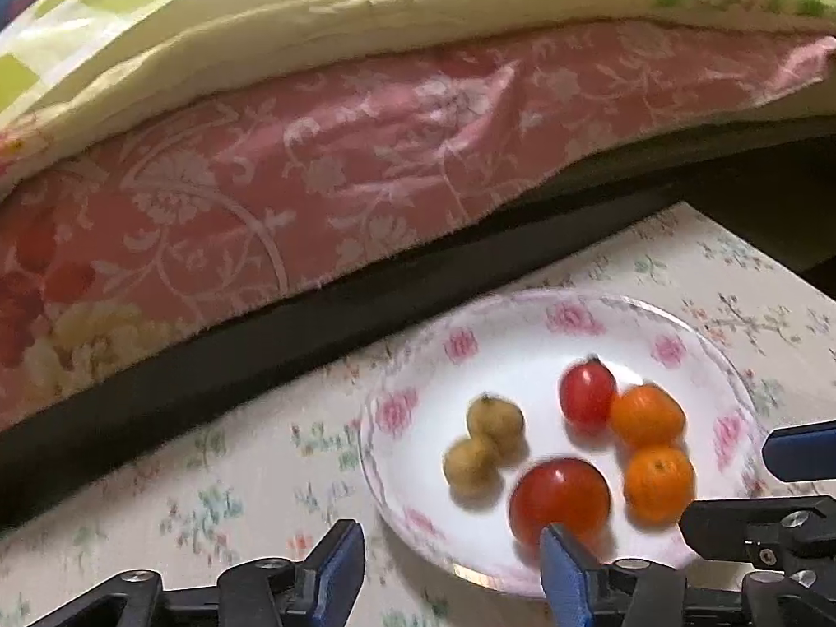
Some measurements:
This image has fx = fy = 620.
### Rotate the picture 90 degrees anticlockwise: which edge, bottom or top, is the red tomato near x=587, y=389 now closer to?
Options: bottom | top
top

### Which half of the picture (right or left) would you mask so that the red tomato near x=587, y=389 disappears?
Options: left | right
right

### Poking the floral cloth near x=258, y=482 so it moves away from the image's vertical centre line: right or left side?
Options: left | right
right

